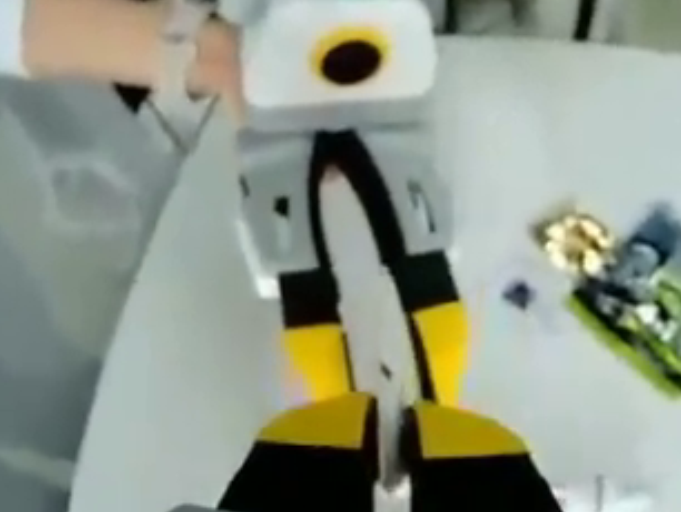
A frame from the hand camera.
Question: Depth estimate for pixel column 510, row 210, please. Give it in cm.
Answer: Depth: 37.3 centimetres.

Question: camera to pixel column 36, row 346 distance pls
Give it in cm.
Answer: It's 32.6 centimetres away.

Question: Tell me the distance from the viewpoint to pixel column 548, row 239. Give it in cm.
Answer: It's roughly 35.0 centimetres from the lens.

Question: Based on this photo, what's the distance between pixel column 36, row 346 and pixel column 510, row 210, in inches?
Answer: roughly 16.3 inches

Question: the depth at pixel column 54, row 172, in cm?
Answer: Depth: 33.6 centimetres.

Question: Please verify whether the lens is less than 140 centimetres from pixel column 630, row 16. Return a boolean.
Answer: false

